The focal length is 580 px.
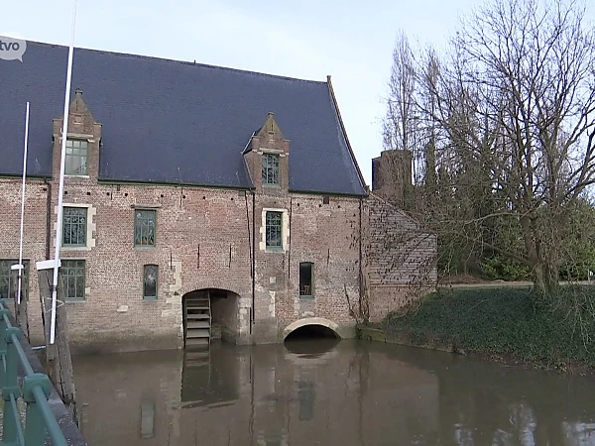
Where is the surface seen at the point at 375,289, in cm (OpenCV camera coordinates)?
(263, 226, 1961)

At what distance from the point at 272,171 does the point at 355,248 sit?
3856 millimetres

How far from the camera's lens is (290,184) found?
18818mm

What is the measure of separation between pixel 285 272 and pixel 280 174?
3.08 meters

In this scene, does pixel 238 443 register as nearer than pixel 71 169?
Yes

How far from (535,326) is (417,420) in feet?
19.9

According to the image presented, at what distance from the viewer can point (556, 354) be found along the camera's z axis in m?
13.5

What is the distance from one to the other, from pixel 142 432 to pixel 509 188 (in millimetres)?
9056

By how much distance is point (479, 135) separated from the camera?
1371 cm

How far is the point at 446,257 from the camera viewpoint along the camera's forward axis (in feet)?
49.2

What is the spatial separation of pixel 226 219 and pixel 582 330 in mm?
10230

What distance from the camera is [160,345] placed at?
1695 cm

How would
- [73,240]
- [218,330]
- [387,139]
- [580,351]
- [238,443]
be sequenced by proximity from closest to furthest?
[238,443]
[580,351]
[73,240]
[218,330]
[387,139]

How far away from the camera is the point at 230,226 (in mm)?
17881

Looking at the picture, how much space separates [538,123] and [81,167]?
38.9 feet

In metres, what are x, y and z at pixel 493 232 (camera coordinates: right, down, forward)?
(4.75, 0.23, 13.92)

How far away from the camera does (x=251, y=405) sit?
434 inches

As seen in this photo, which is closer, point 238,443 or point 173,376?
point 238,443

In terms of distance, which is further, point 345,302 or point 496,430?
point 345,302

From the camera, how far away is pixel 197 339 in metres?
18.3

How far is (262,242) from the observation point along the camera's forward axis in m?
18.2

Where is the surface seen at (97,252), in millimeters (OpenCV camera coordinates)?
(-5430, 798, 16320)

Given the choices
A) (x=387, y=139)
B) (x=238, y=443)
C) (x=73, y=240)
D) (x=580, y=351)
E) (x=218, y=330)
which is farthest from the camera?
(x=387, y=139)
